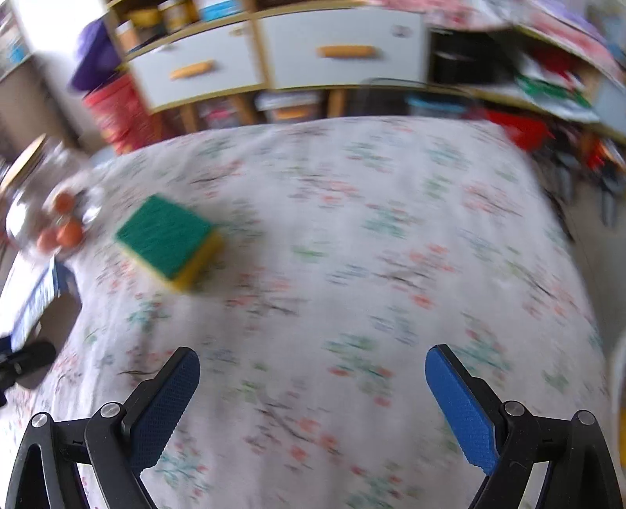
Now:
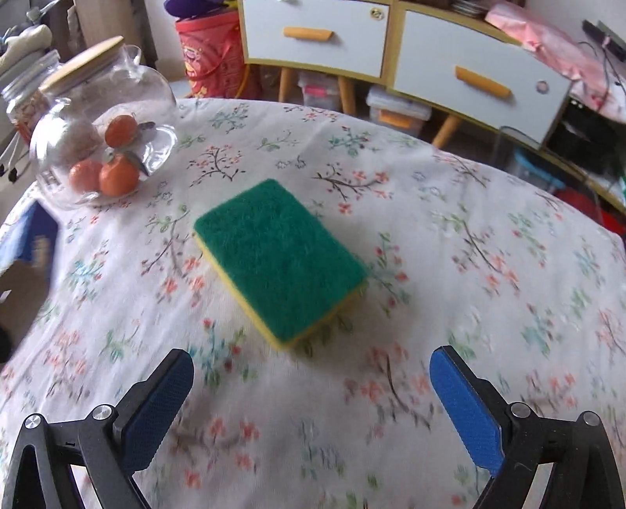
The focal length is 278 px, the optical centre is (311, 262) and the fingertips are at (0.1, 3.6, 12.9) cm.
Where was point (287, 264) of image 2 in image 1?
[166, 236]
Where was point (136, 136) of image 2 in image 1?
[76, 202]
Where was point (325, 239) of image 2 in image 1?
[186, 216]
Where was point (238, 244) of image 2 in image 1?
[139, 236]
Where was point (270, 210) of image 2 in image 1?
[154, 212]
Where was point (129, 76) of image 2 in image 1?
[54, 164]
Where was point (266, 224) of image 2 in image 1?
[153, 220]
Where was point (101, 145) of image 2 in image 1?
[53, 216]
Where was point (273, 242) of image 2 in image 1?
[158, 227]
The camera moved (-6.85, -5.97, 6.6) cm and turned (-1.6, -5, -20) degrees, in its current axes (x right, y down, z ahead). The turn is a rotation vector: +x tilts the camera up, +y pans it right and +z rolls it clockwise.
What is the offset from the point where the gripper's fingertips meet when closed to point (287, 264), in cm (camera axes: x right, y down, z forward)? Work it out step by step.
Same point in image 1: (166, 236)
Lens distortion: too large to triangulate
Depth by eye ≈ 13.0 cm
Right of the camera = (x - centre x) * depth / focal length = (287 - 311) * 13.0 / 278 = -1.1 cm
Down from the camera = (y - centre y) * depth / focal length = (264 - 262) * 13.0 / 278 = 0.1 cm
From the fingertips = (right, down, depth) - fingertips = (-1.1, 0.1, 13.0) - (0.1, 3.6, 12.9) = (-1.2, -3.5, 0.1) cm
Is that point where the fingertips would close? no
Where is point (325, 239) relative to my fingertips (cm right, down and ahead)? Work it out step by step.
Same point in image 1: (186, 216)
Lens distortion: too large to triangulate
Depth by eye ≈ 13.9 cm
Right of the camera = (x - centre x) * depth / focal length = (325 - 311) * 13.9 / 278 = 0.7 cm
Down from the camera = (y - centre y) * depth / focal length = (239 - 262) * 13.9 / 278 = -1.1 cm
From the fingertips = (right, down, depth) - fingertips = (0.7, -1.1, 13.9) - (0.1, 3.6, 12.9) = (0.6, -4.7, 1.0) cm
Is that point where the fingertips would close? no
